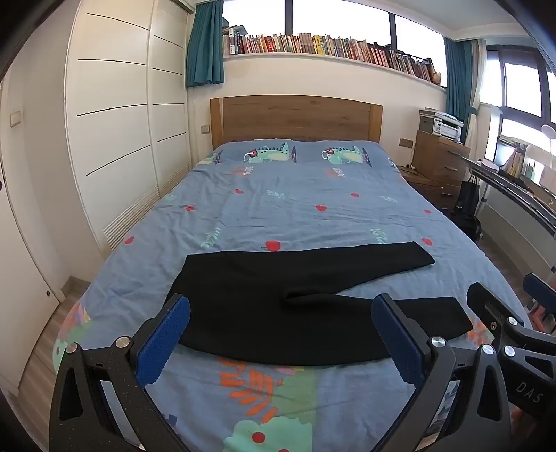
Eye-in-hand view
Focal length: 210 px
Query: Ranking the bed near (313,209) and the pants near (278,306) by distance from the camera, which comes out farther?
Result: I think the bed.
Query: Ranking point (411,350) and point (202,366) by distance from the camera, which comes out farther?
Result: I think point (202,366).
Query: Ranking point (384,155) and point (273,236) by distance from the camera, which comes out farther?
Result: I think point (384,155).
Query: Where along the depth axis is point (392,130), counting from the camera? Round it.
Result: Roughly 1.61 m from the viewpoint.
